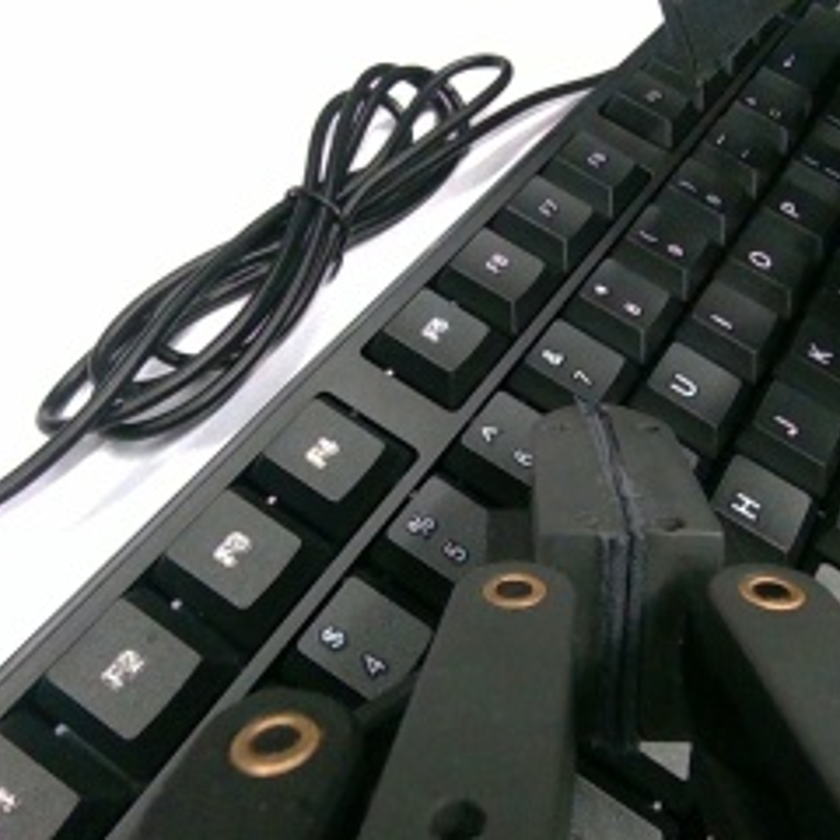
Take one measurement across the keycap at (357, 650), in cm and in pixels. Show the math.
Actual size ≈ 1.2 cm
Opposite edges: (336, 679), (392, 603)
Apparent size = √((392 - 336)² + (679 - 603)²) = 94 px
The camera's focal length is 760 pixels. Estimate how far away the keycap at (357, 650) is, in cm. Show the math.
Depth = focal length × actual size / apparent size = 760 × 1.2 / 94 = 9.7 cm
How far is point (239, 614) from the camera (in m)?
0.100
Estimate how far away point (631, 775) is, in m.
0.098
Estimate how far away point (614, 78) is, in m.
0.180
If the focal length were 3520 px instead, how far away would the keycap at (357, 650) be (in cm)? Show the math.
Depth = focal length × actual size / apparent size = 3520 × 1.2 / 94 = 44.9 cm
